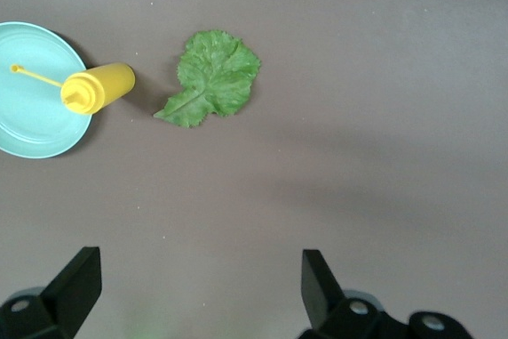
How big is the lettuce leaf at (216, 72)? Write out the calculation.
Actual size ≈ 14.4 cm
Opposite edges: (193, 125), (233, 36)
Apparent size = √((233 − 193)² + (125 − 36)²) = 98 px
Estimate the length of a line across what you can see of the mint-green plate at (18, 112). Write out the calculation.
Actual size ≈ 19.7 cm
Opposite edges: (15, 22), (29, 157)
Apparent size = √((29 − 15)² + (157 − 22)²) = 136 px
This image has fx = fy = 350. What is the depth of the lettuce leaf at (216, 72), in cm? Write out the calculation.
Distance = focal length × actual size ÷ apparent size = 350 × 14.4 ÷ 98 = 51.4 cm
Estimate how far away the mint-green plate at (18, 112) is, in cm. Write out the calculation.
Distance = focal length × actual size ÷ apparent size = 350 × 19.7 ÷ 136 = 50.7 cm
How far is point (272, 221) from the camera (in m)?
0.568
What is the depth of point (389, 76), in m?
0.503
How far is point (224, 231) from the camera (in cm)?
57.6
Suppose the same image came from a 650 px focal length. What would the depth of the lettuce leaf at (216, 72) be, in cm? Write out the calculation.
Distance = focal length × actual size ÷ apparent size = 650 × 14.4 ÷ 98 = 95.5 cm
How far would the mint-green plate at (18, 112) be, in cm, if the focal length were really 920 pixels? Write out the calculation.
Distance = focal length × actual size ÷ apparent size = 920 × 19.7 ÷ 136 = 133.3 cm
